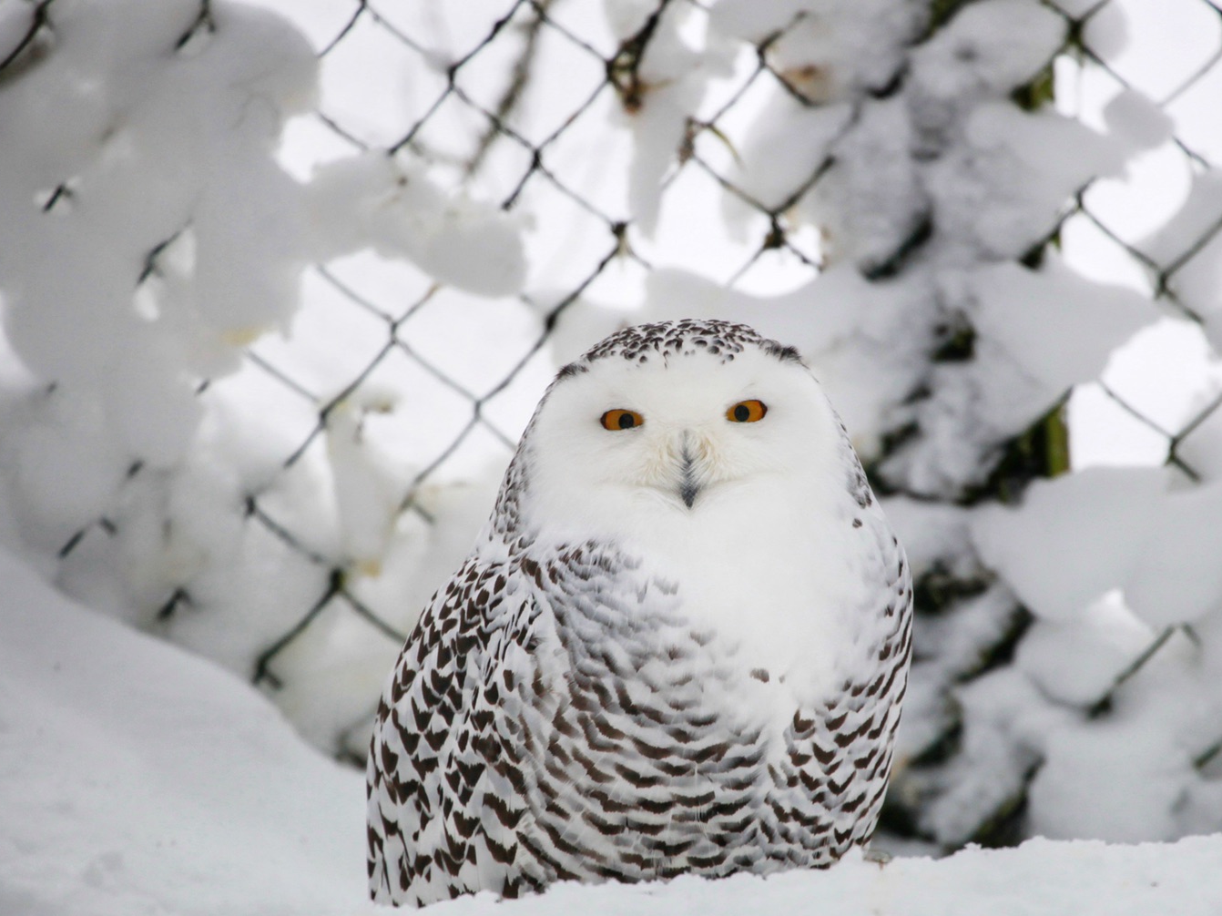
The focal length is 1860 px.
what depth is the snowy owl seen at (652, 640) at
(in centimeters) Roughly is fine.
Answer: About 98 centimeters.
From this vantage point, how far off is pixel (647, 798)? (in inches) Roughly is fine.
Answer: About 39 inches.
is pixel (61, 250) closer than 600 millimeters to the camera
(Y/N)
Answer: N.
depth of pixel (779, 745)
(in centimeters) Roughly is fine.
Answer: About 101 centimeters.
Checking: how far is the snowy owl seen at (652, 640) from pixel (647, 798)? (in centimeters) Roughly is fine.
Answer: About 9 centimeters.
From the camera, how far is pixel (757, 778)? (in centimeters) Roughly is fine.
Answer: About 101 centimeters.
